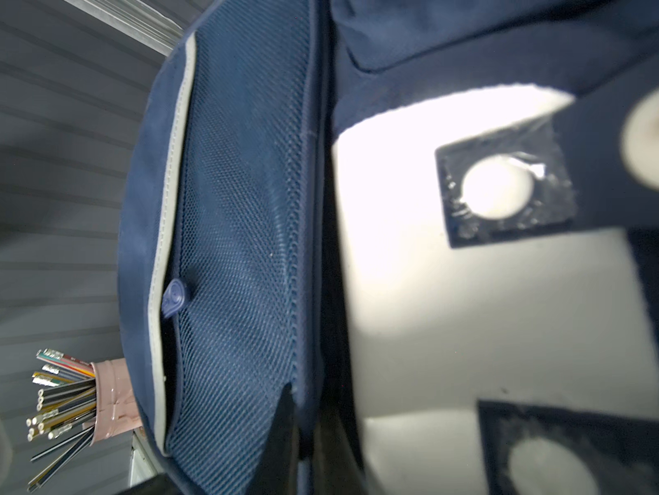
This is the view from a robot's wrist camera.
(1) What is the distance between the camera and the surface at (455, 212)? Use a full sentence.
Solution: By my estimate, the surface at (455, 212) is 2.6 inches from the camera.
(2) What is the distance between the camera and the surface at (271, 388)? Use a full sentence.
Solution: By my estimate, the surface at (271, 388) is 3.9 inches from the camera.
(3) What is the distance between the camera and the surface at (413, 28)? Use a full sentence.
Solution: By my estimate, the surface at (413, 28) is 2.8 inches from the camera.
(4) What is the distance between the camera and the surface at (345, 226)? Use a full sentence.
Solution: By my estimate, the surface at (345, 226) is 3.2 inches from the camera.
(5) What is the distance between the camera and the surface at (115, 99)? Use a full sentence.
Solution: By my estimate, the surface at (115, 99) is 19.4 inches from the camera.
